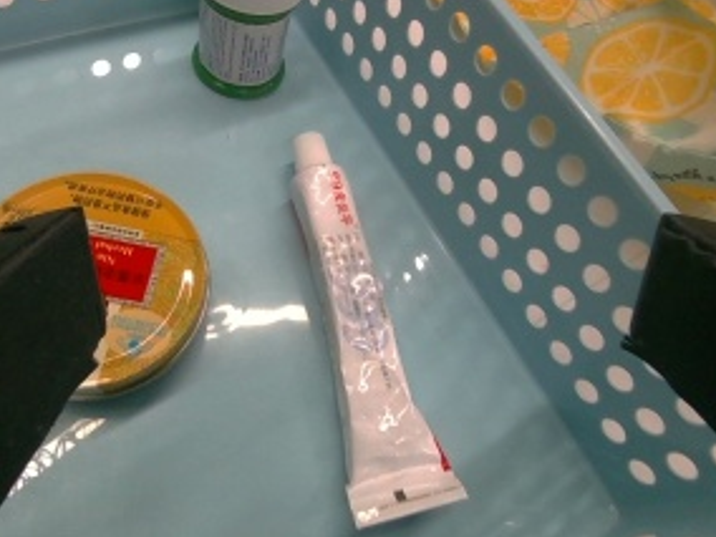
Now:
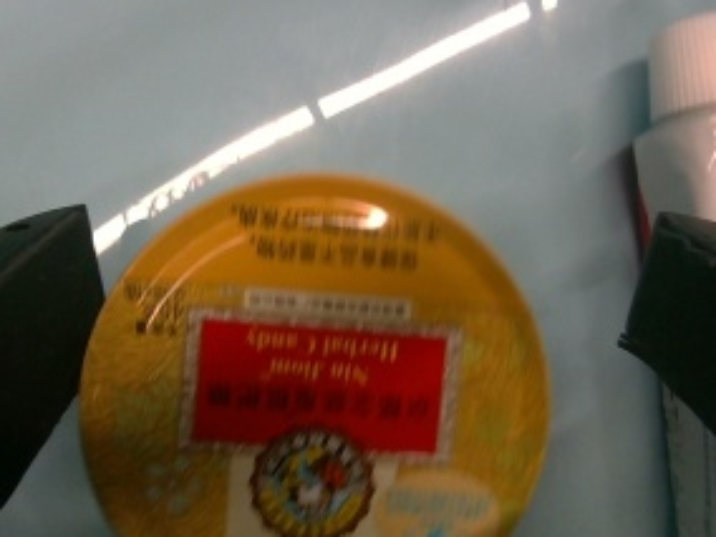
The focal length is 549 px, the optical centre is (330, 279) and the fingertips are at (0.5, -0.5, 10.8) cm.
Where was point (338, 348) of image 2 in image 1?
[103, 246]
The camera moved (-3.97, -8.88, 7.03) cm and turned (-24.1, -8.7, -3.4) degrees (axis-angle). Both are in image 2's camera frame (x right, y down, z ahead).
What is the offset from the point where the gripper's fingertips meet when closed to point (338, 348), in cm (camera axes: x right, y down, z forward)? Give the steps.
Match in image 1: (103, 246)
Lens distortion: small
Corrected for the turn = (103, 246) rotated by (24.1, 8.7, 3.4) degrees = (184, -12)
Parallax in y = -12 - 348 = -360 px
Pixels from centre = -12 - 279 = -291 px
Depth = (focal length × move down - pixels from centre × move ahead) / parallax = (549 × (-8.88) - (-291) × 7.03) / (-360) = (-4875.12 - (-2045.73)) / (-360) = -2829.39 / (-360) = 7.9 cm
Right of the camera = (x - centre x) × depth / focal length = (338 - 330) × 7.9 / 549 = 0.1 cm
Down from the camera = (y - centre y) × depth / focal length = (348 - 279) × 7.9 / 549 = 1.0 cm
Offset = (right, down, depth) - fingertips = (0.1, 1.0, 7.9) - (0.5, -0.5, 10.8) = (-0.4, 1.5, -2.9) cm
Would closing now pinch that exact spot? maybe
